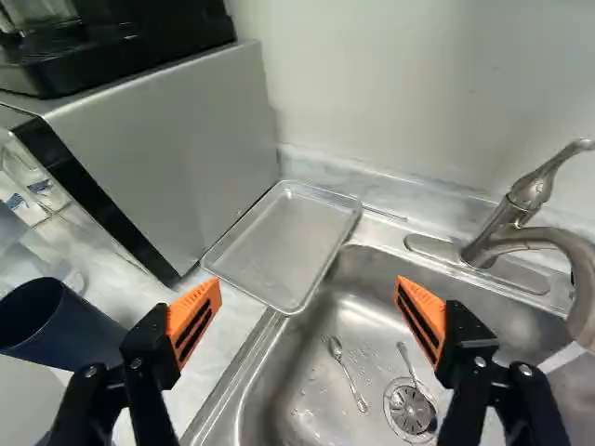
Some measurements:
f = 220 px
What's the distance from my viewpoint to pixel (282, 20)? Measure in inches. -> 15.9 in
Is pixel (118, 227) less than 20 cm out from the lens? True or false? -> false
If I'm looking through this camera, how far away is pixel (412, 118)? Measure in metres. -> 0.415 m
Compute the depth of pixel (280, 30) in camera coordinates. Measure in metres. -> 0.416 m
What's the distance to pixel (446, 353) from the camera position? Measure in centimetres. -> 11.4 cm
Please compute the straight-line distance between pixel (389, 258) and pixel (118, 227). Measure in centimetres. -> 47.0 cm
